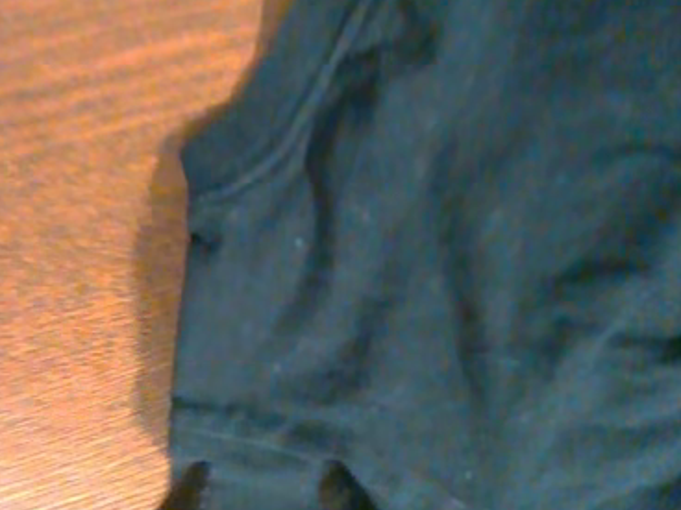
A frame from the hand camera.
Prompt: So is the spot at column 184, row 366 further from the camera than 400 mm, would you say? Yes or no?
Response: No

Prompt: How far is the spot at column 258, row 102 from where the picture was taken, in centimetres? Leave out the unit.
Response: 20.5

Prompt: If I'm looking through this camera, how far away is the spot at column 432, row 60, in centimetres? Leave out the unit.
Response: 21.2

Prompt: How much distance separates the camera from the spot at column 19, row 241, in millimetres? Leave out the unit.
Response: 190

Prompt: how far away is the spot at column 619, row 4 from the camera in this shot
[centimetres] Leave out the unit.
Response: 22.4

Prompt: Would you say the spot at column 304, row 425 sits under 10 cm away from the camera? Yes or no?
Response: No

